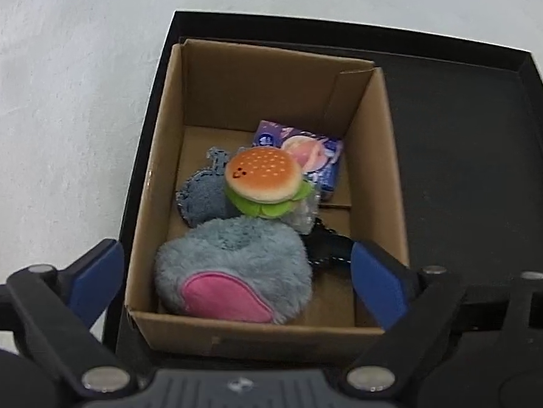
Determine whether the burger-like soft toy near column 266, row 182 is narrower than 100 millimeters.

yes

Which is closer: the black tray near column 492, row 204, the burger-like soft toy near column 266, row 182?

burger-like soft toy

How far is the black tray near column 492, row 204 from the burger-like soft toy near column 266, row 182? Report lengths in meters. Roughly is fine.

0.23

